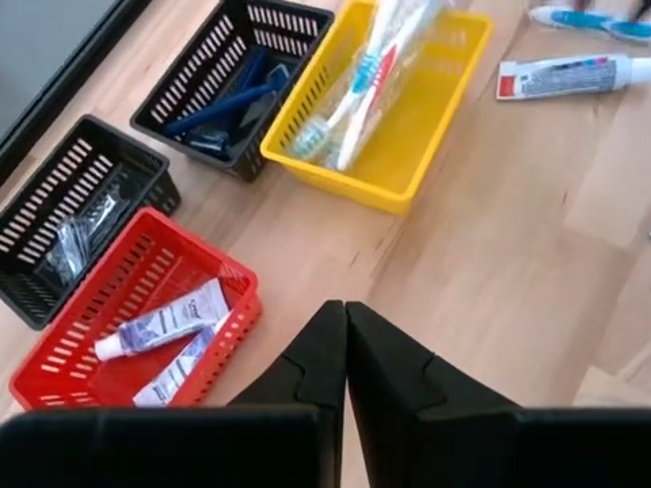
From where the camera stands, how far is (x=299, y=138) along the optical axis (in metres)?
0.321

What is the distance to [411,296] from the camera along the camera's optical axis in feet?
1.000

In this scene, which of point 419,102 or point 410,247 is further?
point 419,102

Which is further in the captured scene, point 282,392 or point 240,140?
point 240,140

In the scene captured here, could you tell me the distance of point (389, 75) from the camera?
0.313 m

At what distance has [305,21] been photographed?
36.6 centimetres

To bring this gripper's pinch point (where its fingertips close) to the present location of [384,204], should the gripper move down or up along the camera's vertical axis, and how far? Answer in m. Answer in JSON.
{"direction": "up", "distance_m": 0.047}

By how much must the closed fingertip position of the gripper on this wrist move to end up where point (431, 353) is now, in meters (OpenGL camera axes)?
(0.013, 0.001, 0.033)

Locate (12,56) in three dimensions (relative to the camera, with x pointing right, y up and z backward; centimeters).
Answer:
(-150.4, 90.4, -203.5)

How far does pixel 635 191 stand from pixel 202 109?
0.331 meters

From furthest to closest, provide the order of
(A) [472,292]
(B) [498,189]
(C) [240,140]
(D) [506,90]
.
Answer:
(C) [240,140] → (D) [506,90] → (B) [498,189] → (A) [472,292]

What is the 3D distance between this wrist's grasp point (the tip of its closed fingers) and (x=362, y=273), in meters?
0.210

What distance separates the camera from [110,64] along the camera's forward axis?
1.538ft

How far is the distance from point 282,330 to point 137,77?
319 mm

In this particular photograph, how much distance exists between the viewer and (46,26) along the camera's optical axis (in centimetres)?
206.0

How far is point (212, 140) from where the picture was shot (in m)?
0.376

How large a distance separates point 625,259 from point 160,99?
1.192ft

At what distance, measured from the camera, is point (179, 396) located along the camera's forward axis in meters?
0.258

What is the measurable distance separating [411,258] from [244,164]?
0.473ft

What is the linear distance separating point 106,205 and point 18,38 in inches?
93.03

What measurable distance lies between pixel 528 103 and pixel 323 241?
189 millimetres

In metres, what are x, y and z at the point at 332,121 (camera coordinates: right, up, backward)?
(0.005, 0.089, -0.322)

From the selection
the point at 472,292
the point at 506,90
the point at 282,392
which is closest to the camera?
the point at 282,392

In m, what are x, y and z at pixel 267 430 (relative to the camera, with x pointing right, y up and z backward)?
(-0.005, -0.015, -0.035)

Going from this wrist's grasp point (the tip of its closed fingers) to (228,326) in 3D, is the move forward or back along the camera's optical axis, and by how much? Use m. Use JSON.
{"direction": "forward", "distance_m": 0.158}

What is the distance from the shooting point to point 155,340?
1.024ft

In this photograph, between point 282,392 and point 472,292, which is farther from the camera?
point 472,292
